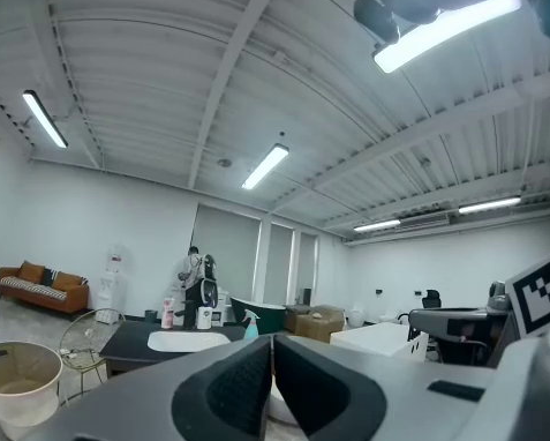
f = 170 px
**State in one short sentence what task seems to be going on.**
The gripper is held open over a surface with nothing clearly grasped, so the exact task isn't clear.

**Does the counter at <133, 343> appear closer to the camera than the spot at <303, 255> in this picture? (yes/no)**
yes

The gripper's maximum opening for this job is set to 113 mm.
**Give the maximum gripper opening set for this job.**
113 mm

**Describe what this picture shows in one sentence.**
A wide-angle view past a dark two-fingered gripper shows a white-walled room with a ribbed ceiling, strip lights, tables, bottles, a brown sofa and a person standing near the windows.

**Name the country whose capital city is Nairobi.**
Kenya

